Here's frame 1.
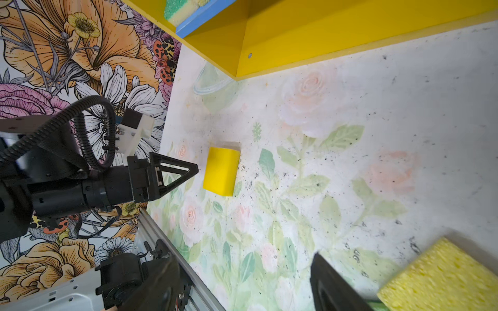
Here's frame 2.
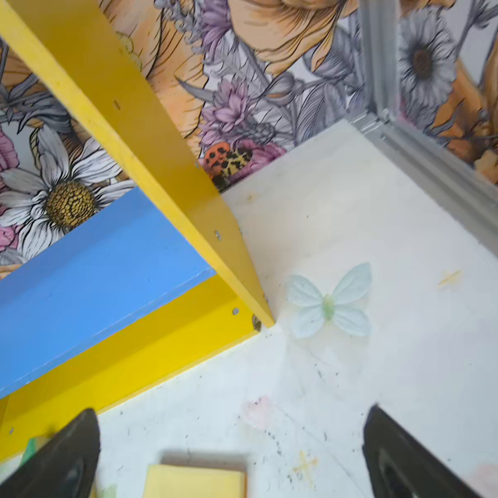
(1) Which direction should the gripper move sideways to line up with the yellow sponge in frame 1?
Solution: right
